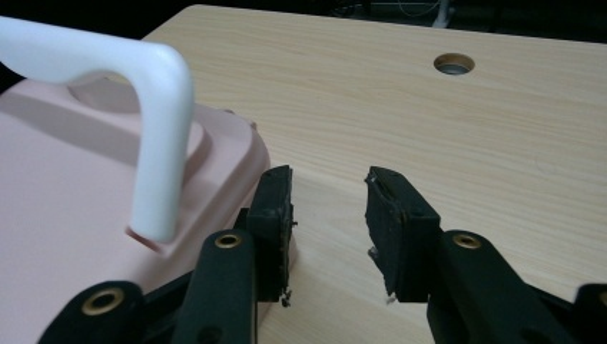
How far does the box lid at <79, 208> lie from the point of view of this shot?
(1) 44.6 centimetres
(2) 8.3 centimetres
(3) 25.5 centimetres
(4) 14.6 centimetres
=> (4)
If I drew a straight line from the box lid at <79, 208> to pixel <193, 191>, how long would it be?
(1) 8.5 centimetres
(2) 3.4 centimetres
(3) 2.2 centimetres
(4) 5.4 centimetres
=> (4)
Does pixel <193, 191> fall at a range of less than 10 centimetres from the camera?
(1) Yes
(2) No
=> (2)
